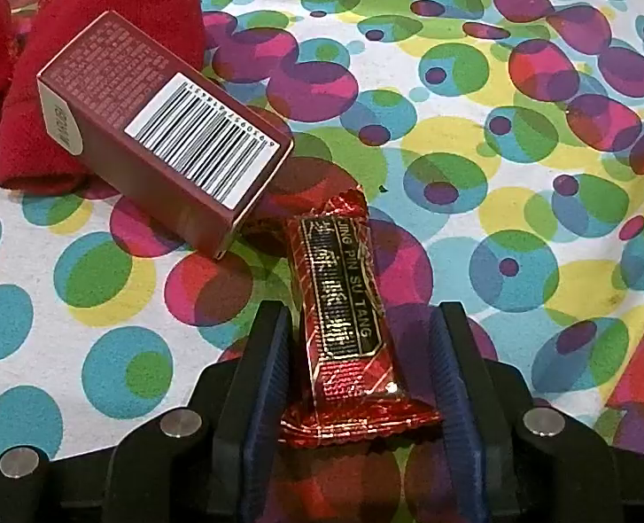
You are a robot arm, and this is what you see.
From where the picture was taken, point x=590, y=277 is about 0.133 m away.
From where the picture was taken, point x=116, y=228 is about 0.152 m away.
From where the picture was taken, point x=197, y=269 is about 0.144 m away.
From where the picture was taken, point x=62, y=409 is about 0.125 m away.
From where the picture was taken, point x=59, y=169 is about 0.151 m away.
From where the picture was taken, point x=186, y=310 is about 0.138 m away.
